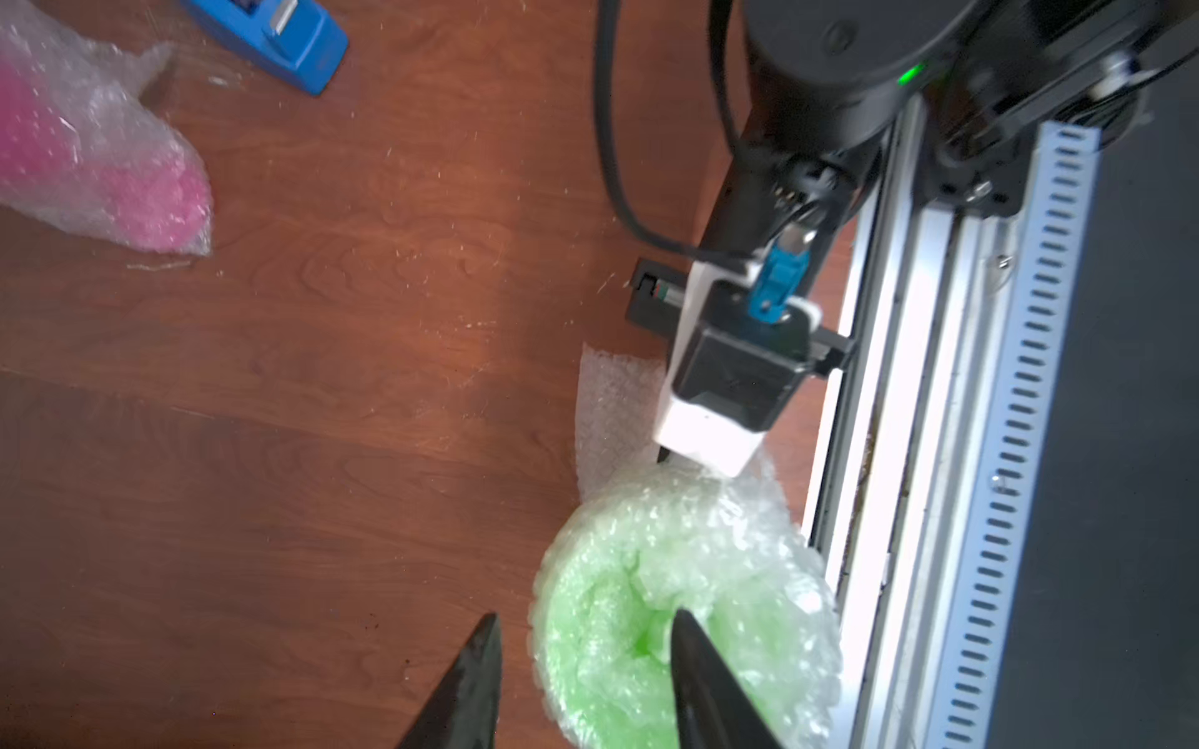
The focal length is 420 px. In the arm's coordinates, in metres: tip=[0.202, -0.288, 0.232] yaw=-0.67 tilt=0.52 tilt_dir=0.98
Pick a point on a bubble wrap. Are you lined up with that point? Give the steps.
Bubble wrap: pixel (680, 537)
Spot straight below the gripper: (598, 551)
Gap right in the image ~ 0.027 m
Gap up in the image ~ 0.005 m
Image right, in the arm's axes = (cos(yaw), sin(yaw)) = (cos(-0.67), sin(-0.67)) = (0.784, -0.621)
Image up, in the arm's axes = (-sin(yaw), cos(yaw)) = (0.621, 0.784)
Move = gap right * image right + gap up * image up = 0.027 * (0.784, -0.621) + 0.005 * (0.621, 0.784) = (0.024, -0.013) m
New position = tip + move = (0.202, -0.288) + (0.024, -0.013) = (0.226, -0.301) m
Length of the move = sqrt(0.024**2 + (-0.013)**2) = 0.027 m
Lined up (within 0.02 m)? 0.027 >= 0.02, so no
